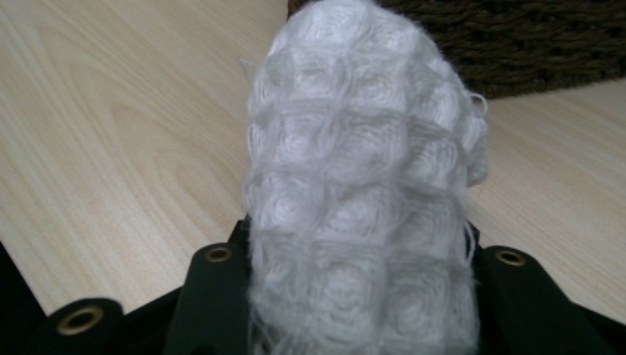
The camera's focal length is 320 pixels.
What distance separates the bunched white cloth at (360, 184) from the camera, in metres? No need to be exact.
Close to 0.06 m.
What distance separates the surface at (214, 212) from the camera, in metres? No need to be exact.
Close to 0.13 m.
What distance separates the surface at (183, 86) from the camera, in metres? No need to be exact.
Close to 0.16 m.
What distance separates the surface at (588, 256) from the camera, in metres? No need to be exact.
Close to 0.12 m.
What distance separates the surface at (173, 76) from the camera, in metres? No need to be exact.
Close to 0.17 m.
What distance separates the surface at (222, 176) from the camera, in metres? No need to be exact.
Close to 0.14 m.
